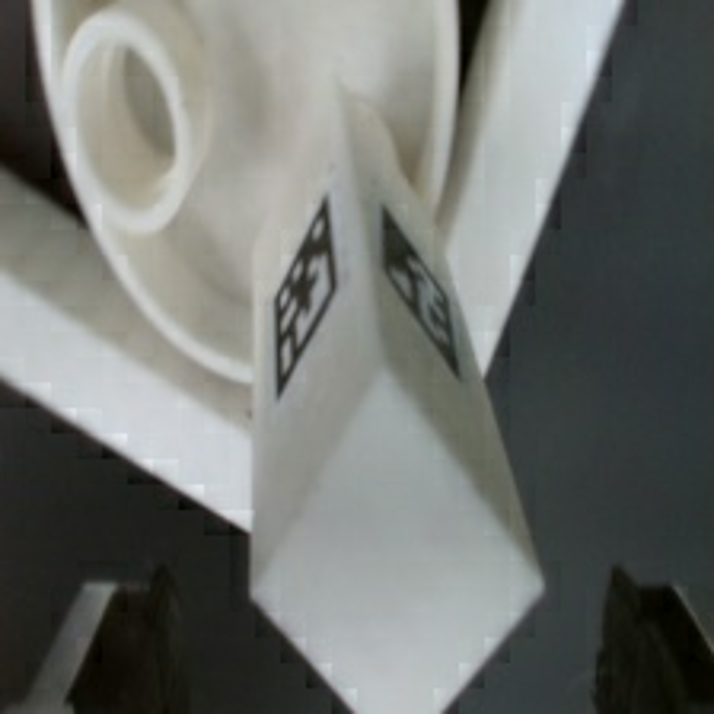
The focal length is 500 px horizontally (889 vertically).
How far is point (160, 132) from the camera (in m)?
0.16
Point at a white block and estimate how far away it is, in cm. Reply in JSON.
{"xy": [393, 546], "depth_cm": 8.3}
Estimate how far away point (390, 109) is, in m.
0.14
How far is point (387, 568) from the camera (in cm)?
8.5
